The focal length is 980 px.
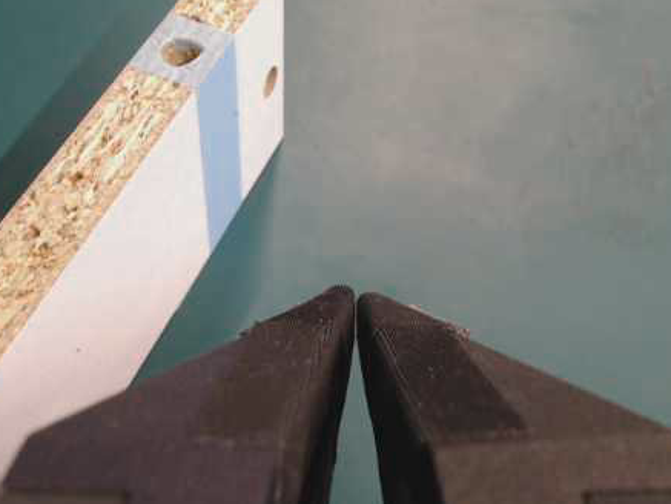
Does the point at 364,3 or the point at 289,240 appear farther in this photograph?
the point at 364,3

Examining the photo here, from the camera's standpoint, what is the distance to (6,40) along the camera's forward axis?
0.26 m

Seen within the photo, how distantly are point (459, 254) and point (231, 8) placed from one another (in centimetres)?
7.6

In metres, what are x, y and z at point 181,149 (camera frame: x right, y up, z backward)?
(-0.029, 0.019, -0.185)

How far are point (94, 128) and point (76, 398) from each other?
1.97 inches

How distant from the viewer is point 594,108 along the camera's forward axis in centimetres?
25.6

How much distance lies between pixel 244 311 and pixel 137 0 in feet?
0.35

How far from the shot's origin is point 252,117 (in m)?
0.22

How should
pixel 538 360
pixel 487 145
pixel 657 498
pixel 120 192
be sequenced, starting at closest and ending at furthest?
pixel 657 498
pixel 120 192
pixel 538 360
pixel 487 145

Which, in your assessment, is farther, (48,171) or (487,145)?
(487,145)

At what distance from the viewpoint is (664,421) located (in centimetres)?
20.1

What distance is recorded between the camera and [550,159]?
24.5cm

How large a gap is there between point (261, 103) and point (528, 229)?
0.226ft

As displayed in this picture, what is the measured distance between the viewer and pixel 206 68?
184 millimetres

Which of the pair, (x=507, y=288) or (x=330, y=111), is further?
(x=330, y=111)

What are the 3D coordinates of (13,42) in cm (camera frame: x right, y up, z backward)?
(-8.6, 5.6, -26.0)

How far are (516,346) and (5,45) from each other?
0.15 metres

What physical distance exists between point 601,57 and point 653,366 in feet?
0.32

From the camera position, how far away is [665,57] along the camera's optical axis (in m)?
0.27

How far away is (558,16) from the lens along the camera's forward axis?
0.913 ft

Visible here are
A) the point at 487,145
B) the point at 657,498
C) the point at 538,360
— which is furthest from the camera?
the point at 487,145

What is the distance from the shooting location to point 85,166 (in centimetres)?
16.8

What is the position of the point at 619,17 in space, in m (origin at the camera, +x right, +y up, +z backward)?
(0.081, 0.067, -0.279)
